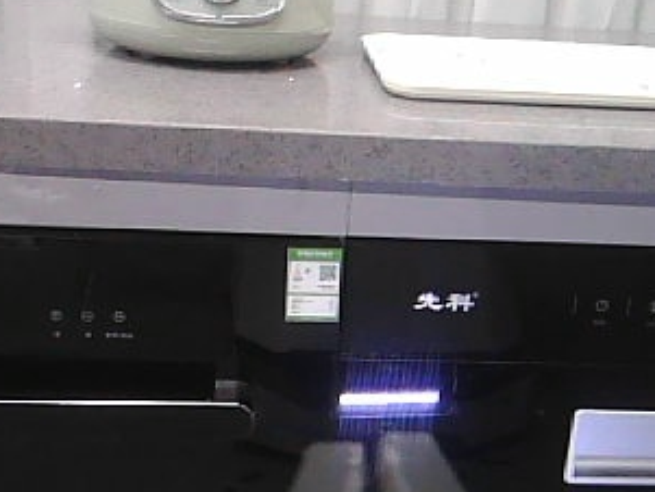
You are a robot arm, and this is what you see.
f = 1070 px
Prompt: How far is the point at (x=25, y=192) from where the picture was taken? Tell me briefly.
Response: The z-distance from the camera to the point at (x=25, y=192) is 83.2cm.

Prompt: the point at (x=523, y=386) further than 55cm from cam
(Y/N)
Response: Y

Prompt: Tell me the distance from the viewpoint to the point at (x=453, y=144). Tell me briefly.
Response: Looking through the camera, the point at (x=453, y=144) is about 82.9cm away.

